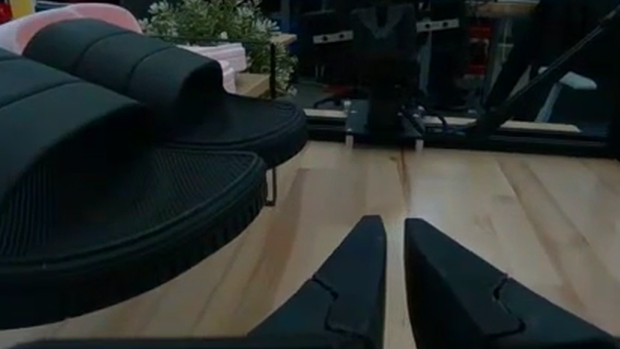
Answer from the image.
Distance of the surface at 230,223 from the lens? [mm] Leave out the unit.
173
Which of the surface at 11,267 and the surface at 530,318 is at the front, depth-wise?
surface at 530,318
Tell me which of the surface at 255,68 and the surface at 360,137 is more distant from the lens.
surface at 360,137
